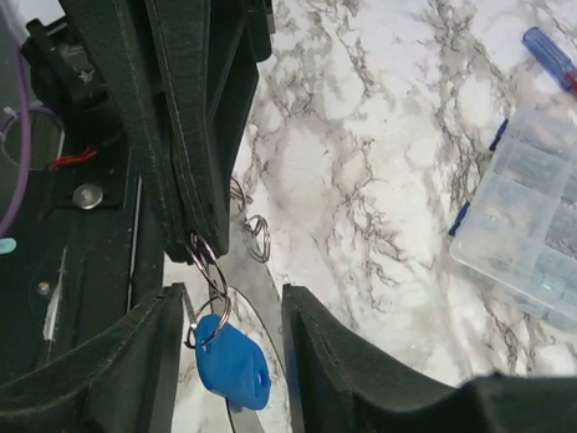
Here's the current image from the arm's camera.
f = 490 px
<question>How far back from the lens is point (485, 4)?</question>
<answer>about 26.7in</answer>
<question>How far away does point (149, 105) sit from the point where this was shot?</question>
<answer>about 5.2in</answer>
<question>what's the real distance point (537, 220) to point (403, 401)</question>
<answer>about 17.6in</answer>
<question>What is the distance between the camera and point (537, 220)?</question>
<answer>about 18.0in</answer>
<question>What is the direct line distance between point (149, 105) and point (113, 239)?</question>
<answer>about 14.0in</answer>
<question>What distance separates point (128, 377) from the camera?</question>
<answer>about 3.3in</answer>
